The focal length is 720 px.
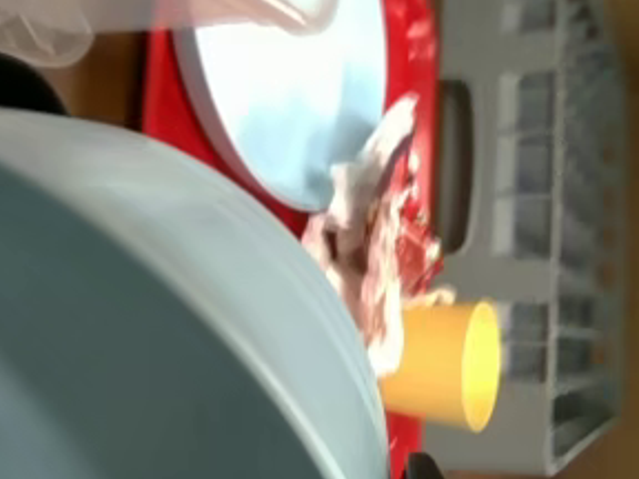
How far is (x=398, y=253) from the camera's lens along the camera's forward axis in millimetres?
392

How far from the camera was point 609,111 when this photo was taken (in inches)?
36.65

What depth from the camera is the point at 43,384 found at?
12.8 cm

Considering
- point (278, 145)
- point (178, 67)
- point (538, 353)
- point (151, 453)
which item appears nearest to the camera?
point (151, 453)

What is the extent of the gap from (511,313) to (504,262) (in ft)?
0.132

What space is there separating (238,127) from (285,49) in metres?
0.062

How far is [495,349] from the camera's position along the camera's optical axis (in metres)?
0.444

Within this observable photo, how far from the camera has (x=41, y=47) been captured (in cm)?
24.9

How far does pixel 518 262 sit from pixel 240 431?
0.464 meters

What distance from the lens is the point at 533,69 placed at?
561 millimetres

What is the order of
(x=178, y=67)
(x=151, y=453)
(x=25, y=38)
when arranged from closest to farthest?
(x=151, y=453) → (x=25, y=38) → (x=178, y=67)

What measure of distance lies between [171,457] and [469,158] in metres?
0.486

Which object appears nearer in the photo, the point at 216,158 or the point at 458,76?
the point at 216,158

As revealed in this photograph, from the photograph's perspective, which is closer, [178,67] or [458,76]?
[178,67]

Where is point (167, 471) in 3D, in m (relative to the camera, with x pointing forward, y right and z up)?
(0.127, -0.026, -0.040)

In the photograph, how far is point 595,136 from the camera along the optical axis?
878mm

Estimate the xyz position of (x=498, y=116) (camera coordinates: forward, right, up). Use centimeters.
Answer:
(56.9, 14.5, 9.9)

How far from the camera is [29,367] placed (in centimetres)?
12.8

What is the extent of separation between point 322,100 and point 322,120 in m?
0.011

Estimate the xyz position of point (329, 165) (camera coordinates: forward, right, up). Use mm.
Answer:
(415, 7, 43)

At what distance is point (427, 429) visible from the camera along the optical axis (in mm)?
562

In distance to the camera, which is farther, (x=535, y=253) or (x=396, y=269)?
(x=535, y=253)
